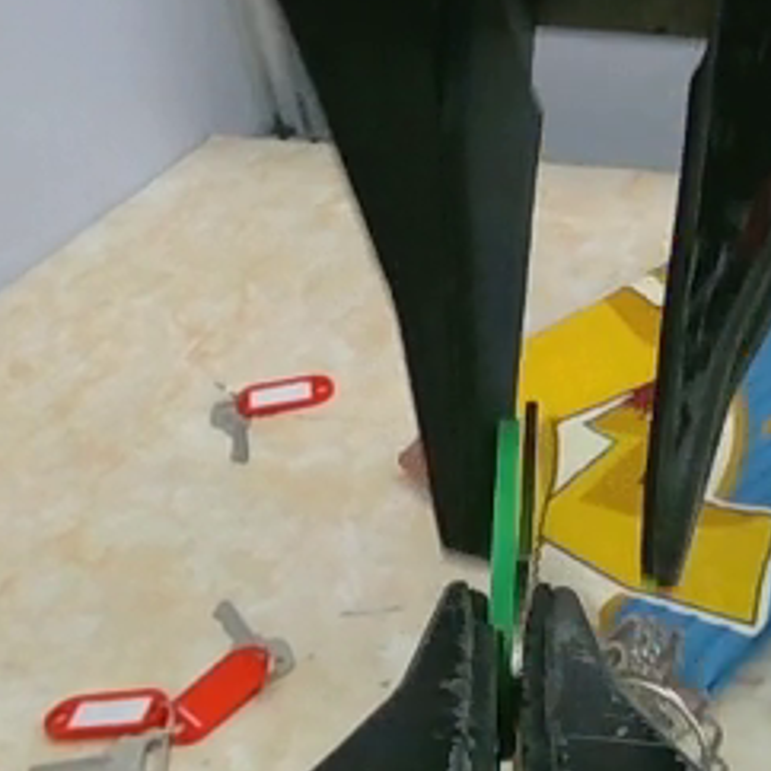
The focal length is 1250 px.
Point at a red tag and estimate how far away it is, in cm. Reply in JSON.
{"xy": [93, 715], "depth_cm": 46.2}
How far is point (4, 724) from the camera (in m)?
0.472
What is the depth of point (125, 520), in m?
0.557
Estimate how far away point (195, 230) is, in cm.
77.8
